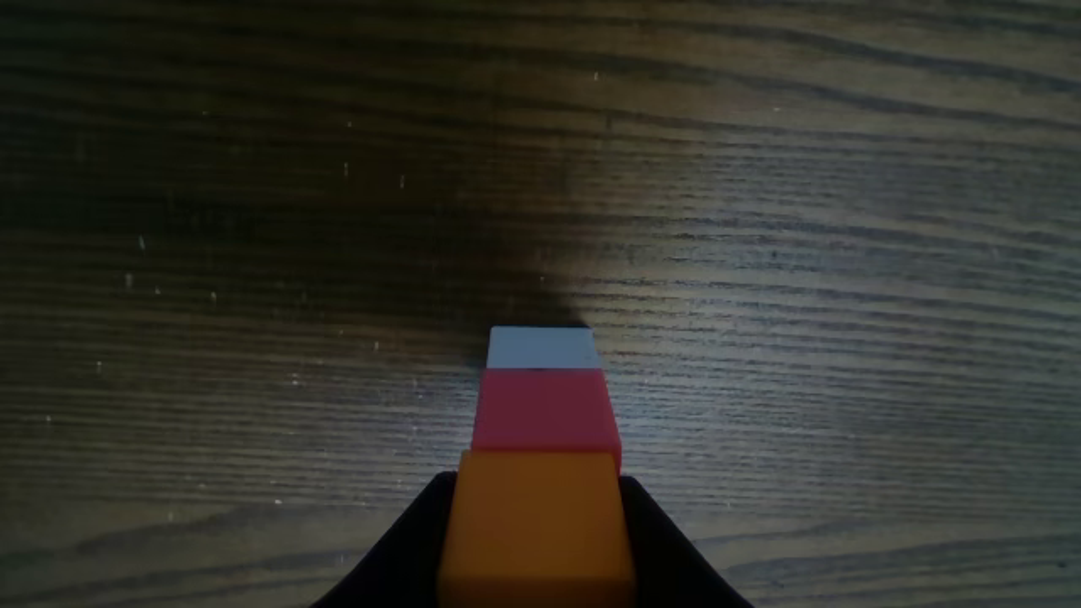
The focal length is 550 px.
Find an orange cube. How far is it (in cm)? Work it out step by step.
Position in the image: (534, 546)
Opposite edges: (448, 529), (625, 529)
Apparent span = 625 - 448 = 177 px
Actual span ≈ 2.6 cm
Distance = focal length * actual span / apparent span = 550 * 2.6 / 177 = 8.1 cm
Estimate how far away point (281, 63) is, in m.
0.118
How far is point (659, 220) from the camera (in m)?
0.132
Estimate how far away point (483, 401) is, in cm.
11.0
